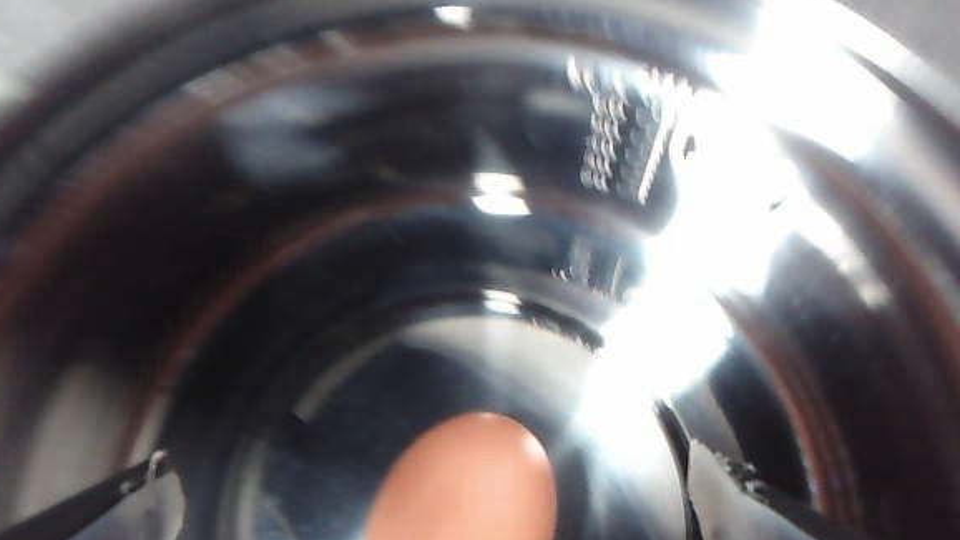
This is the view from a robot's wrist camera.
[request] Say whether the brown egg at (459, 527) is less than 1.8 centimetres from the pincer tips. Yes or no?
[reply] No
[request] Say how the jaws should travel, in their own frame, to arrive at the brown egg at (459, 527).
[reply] Right by 0.4 centimetres, down by 2.9 centimetres, forward by 2.5 centimetres
